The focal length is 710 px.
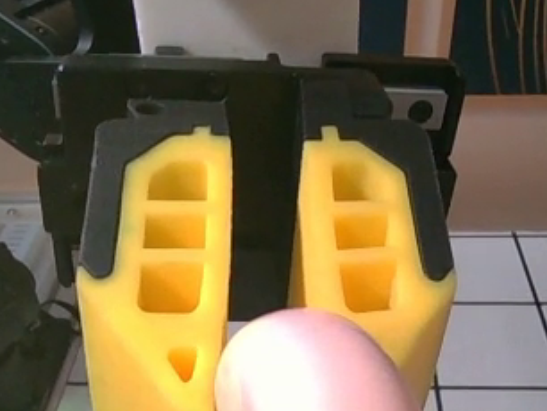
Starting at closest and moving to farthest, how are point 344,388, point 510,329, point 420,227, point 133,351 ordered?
point 344,388, point 133,351, point 420,227, point 510,329

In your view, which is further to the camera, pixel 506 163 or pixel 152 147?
pixel 506 163

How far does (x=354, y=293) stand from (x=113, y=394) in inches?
1.78

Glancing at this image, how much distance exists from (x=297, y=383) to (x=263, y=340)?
0.010 m

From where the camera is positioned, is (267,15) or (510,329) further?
(510,329)

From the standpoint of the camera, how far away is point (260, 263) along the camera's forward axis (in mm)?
177

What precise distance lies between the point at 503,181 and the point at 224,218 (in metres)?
0.679

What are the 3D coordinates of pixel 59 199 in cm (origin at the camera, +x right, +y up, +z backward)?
(-5.0, 0.1, -16.8)

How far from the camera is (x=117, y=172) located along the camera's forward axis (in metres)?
0.132

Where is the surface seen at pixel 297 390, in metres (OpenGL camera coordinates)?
(0.003, -0.022, -0.081)

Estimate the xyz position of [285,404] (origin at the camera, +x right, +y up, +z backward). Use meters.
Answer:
(0.001, -0.023, -0.081)

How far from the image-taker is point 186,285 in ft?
0.395

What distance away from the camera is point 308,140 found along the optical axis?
14.2 cm

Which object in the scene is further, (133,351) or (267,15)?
(267,15)

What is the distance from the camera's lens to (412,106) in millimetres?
174

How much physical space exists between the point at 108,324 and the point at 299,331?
38 mm

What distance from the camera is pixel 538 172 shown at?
75.0cm

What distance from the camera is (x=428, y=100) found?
6.86 inches

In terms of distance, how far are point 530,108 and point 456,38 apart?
10.6 centimetres

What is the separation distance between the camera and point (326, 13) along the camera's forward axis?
6.56 inches

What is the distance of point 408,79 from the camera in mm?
175

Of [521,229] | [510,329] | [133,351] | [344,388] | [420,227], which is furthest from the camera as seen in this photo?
[521,229]

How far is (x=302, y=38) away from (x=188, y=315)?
8.2cm
